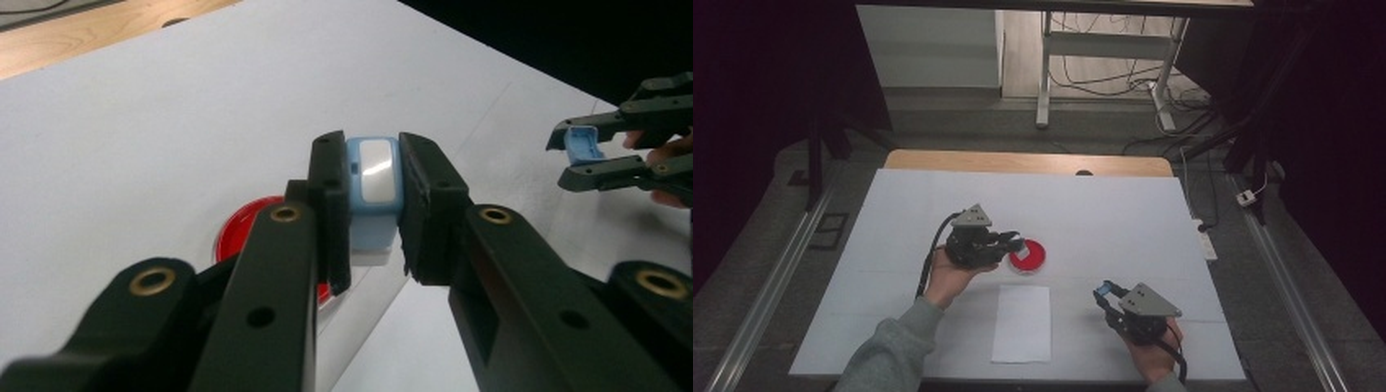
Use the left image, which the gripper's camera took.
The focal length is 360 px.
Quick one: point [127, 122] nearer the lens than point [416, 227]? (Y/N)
N
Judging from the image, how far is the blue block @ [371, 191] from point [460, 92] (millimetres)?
310 millimetres
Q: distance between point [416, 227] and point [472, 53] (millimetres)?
407 millimetres
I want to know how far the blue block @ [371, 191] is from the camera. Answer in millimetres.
100 millimetres
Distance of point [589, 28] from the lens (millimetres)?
543 millimetres
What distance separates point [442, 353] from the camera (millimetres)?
198 millimetres
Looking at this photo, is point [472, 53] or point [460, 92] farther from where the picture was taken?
point [472, 53]
